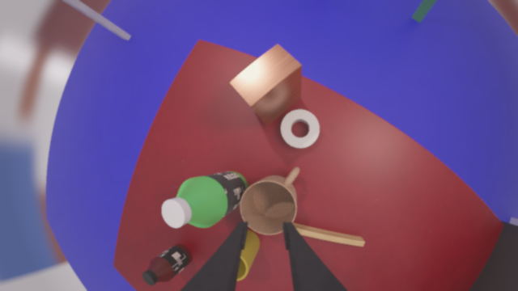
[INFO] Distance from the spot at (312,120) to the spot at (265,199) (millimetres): 158
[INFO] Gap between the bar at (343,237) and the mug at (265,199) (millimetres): 12
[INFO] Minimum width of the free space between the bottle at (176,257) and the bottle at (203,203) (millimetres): 150
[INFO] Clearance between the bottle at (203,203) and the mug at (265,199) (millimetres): 9
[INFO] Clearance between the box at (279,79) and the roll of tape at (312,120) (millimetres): 11
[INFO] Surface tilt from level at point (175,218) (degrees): 0
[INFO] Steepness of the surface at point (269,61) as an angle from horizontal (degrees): 0
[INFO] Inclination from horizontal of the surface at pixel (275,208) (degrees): 0
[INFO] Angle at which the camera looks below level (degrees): 78
